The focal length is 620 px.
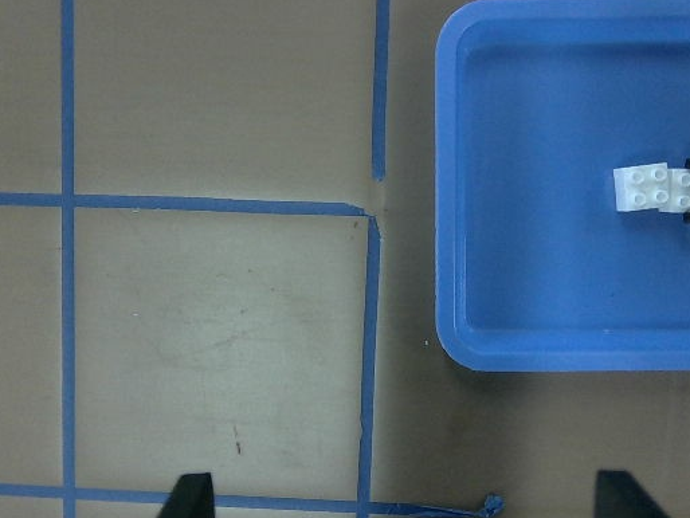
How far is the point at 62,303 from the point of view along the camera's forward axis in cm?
50.0

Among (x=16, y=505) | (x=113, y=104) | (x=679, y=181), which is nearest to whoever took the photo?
(x=679, y=181)

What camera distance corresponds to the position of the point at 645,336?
1.549 ft

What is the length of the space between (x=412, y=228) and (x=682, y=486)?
0.297 meters

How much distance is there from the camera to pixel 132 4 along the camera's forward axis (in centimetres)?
47.4

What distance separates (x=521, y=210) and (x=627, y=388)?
0.538ft

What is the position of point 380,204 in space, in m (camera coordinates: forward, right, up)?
(0.479, 0.027, 0.042)

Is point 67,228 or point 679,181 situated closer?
point 679,181

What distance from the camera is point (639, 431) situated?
486 mm

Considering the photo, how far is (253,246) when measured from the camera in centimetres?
48.8

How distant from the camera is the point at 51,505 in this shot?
1.701 ft

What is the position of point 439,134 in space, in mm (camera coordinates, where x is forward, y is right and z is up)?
(440, 67, 88)

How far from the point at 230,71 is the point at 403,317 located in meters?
0.231

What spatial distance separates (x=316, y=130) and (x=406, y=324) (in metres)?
0.165

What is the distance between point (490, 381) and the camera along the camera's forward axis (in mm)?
488

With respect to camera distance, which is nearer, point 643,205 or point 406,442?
point 643,205

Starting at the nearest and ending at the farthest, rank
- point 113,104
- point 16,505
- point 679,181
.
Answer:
1. point 679,181
2. point 113,104
3. point 16,505

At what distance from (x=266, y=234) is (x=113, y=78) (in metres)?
0.166

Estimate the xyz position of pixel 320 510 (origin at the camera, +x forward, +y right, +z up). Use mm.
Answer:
(507, -20, -204)

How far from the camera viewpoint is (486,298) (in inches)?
18.93

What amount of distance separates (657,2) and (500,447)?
0.347 meters

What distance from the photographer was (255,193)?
0.483 metres

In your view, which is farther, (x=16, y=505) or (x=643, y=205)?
(x=16, y=505)
